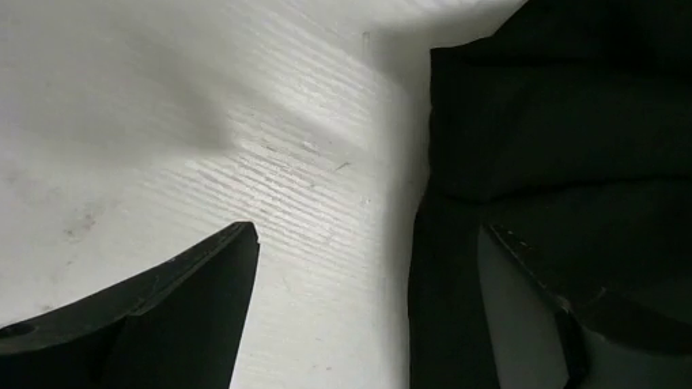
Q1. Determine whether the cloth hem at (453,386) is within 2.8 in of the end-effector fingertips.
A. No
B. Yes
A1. A. No

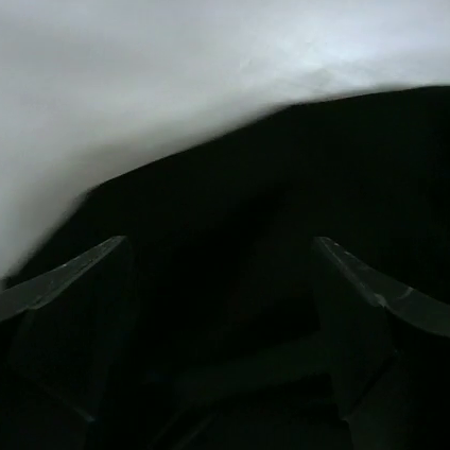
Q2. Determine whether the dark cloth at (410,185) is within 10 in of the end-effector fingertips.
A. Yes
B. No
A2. A. Yes

